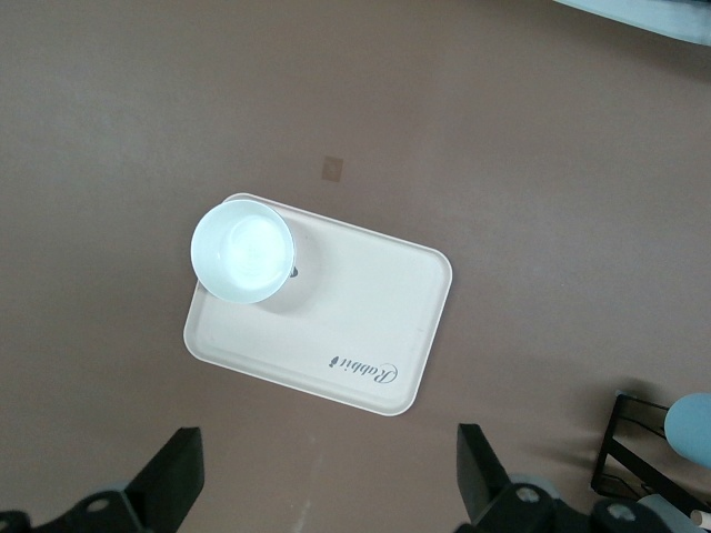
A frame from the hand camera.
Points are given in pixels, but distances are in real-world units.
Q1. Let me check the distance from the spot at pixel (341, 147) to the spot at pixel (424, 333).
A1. Approx. 25.9 centimeters.

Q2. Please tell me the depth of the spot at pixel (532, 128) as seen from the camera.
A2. Approx. 53.8 centimeters.

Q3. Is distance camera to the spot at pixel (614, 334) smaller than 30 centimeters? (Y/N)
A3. N.

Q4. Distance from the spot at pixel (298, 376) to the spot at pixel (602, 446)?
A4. Approx. 40.3 centimeters.

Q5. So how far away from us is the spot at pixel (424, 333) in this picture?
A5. Approx. 54.9 centimeters.

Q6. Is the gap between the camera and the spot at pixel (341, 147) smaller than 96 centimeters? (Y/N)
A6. Y.

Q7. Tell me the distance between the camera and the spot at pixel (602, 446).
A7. Approx. 55.0 centimeters.

